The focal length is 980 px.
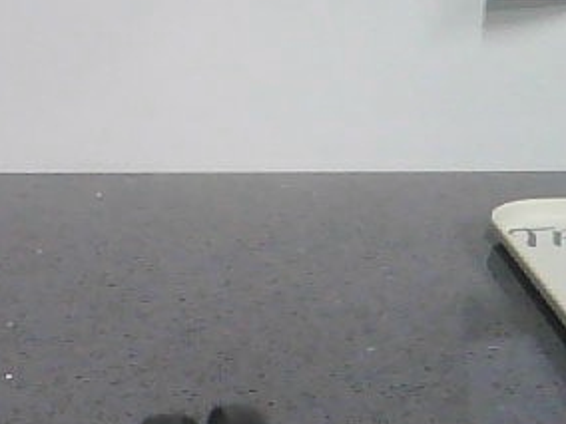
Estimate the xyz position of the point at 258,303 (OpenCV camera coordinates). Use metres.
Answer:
(-0.012, 0.044, 0.474)

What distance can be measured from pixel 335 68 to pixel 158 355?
32.1 centimetres

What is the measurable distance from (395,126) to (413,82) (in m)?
0.033

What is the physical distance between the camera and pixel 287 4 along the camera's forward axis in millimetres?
667

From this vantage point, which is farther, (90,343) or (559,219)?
(559,219)

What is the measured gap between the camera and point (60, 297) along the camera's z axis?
1.550ft

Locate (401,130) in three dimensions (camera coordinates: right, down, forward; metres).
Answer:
(0.082, -0.057, 0.697)

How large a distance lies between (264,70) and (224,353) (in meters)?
0.305

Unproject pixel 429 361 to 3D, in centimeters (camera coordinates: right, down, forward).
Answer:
(6.1, 6.3, 42.1)

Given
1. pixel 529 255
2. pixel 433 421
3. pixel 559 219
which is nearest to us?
pixel 433 421

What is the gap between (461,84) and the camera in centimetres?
68.8

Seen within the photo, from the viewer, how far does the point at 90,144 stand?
0.692 meters

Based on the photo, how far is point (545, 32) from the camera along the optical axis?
2.224 feet

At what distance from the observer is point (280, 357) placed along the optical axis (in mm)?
421

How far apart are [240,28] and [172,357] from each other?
1.036ft

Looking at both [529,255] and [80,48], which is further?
[80,48]

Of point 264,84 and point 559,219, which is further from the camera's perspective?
point 264,84

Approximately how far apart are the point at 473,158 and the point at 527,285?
8.45 inches

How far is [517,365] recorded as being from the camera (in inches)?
16.58

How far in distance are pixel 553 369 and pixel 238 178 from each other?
30.9 cm

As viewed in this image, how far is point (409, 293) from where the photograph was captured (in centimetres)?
49.0

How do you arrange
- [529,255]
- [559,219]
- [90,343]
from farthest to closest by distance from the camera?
[559,219] → [529,255] → [90,343]

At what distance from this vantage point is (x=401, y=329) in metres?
0.451
